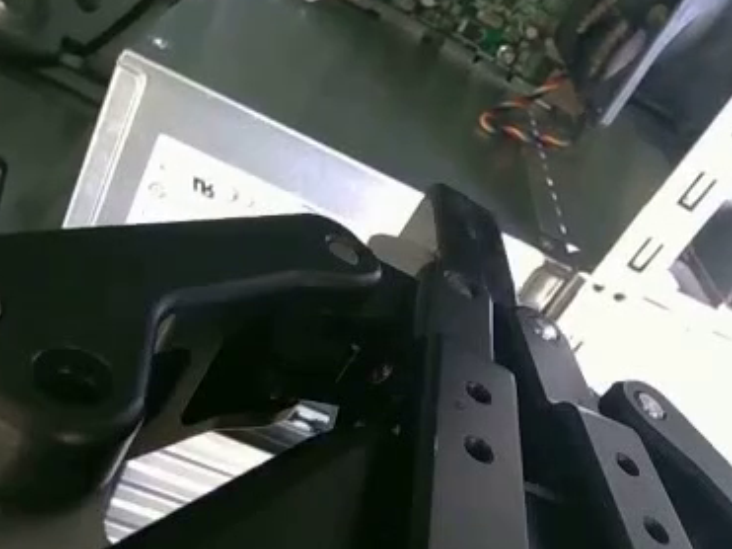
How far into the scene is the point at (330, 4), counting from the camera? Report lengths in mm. 314 millimetres.
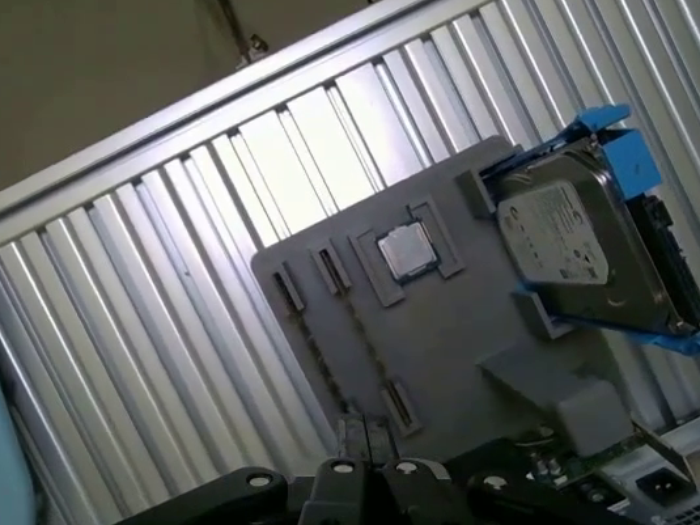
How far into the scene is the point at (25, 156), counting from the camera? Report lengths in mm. 1028 millimetres.
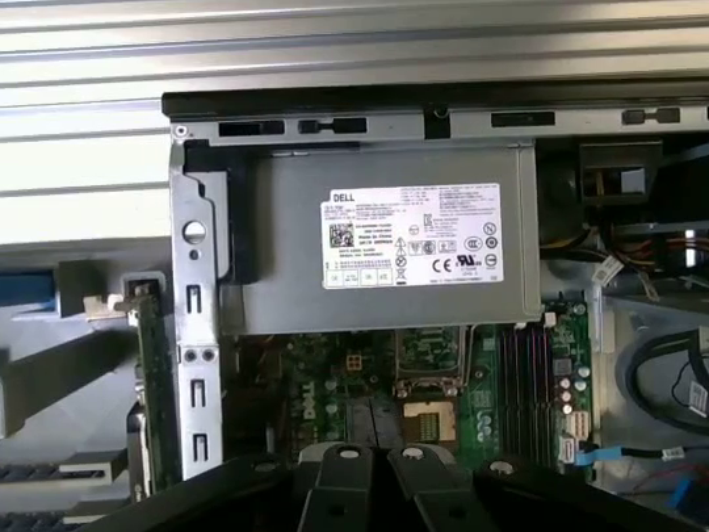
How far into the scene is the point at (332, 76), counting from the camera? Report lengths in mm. 375 millimetres.
